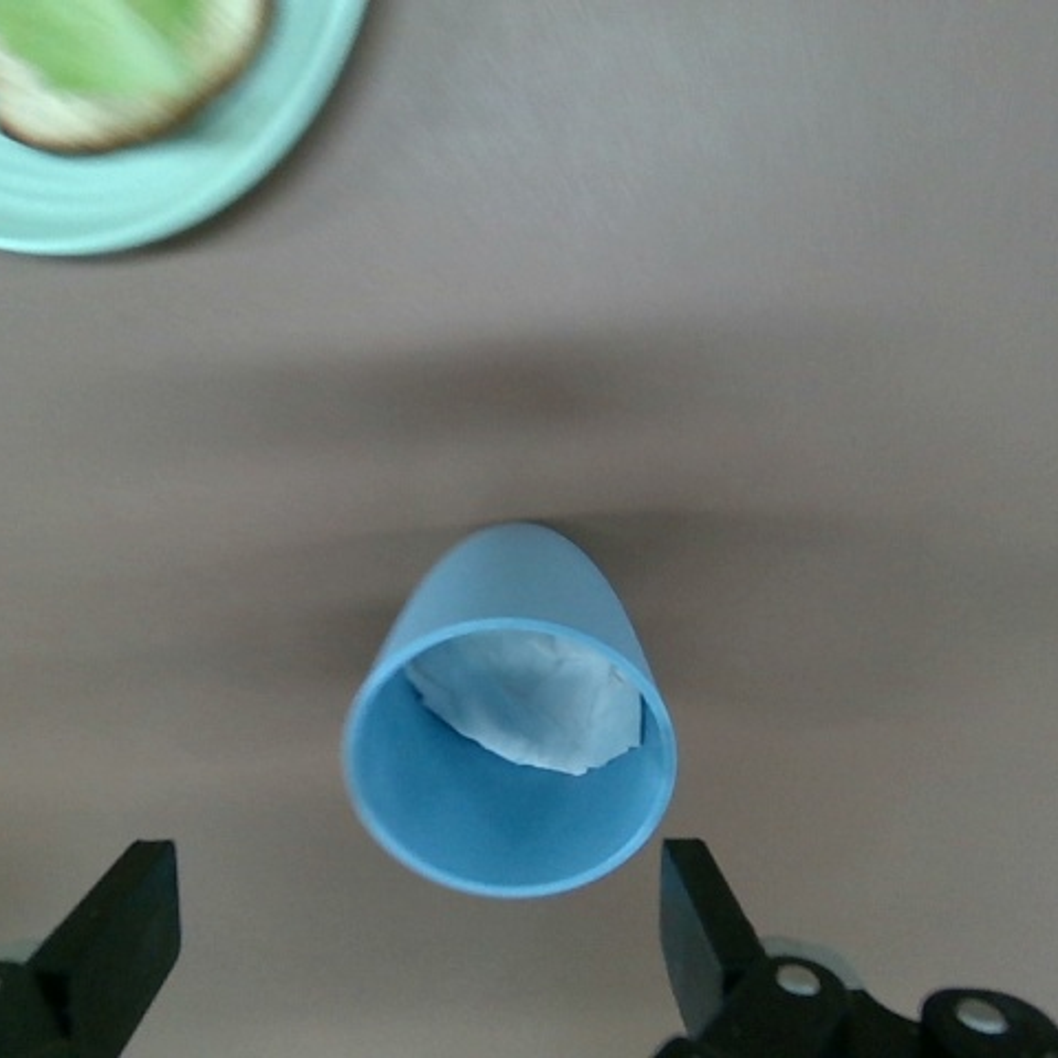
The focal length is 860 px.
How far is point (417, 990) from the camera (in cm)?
37.5
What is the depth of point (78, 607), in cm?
31.8
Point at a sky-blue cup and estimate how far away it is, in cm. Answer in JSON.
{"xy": [483, 825], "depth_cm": 23.7}
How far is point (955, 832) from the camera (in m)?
0.330
